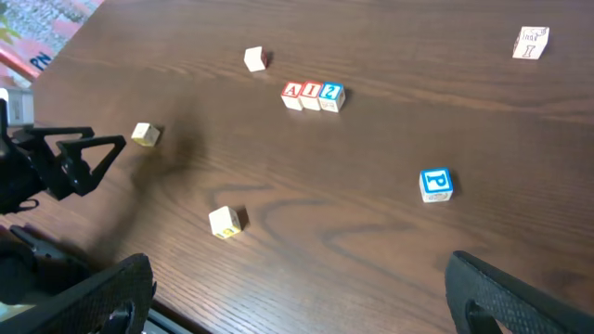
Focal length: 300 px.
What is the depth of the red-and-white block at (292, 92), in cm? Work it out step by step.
Actual size ≈ 4.0 cm
Edge pixels: (292, 82), (292, 108)
Size in the image = 108 − 82 = 26 px
Depth = focal length × actual size / size in the image = 300 × 4.0 / 26 = 46.2 cm
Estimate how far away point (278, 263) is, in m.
0.384
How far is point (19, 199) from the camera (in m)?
0.338
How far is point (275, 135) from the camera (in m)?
0.479
